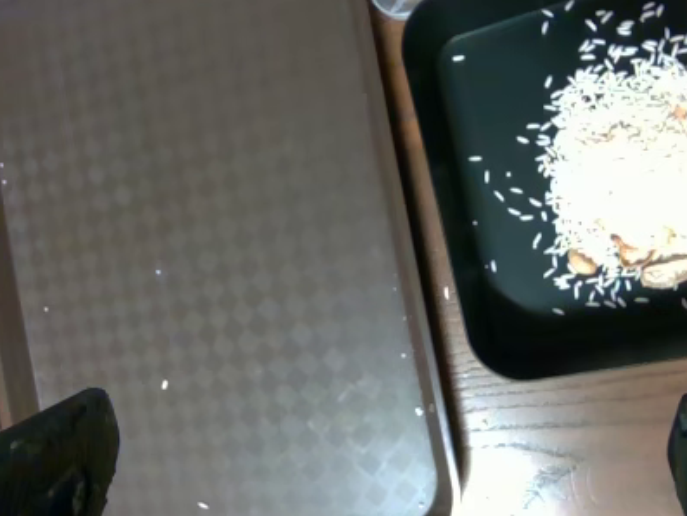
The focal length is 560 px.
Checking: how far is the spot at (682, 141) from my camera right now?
I'd say 25.5 cm.
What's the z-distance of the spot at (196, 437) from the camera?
36.5 cm.
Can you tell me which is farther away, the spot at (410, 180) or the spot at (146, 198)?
The farther one is the spot at (146, 198).
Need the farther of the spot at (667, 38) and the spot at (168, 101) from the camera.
The spot at (168, 101) sits farther back.
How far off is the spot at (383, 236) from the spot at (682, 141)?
Looks like 15.8 cm.
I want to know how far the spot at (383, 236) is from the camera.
31.1 cm or so.
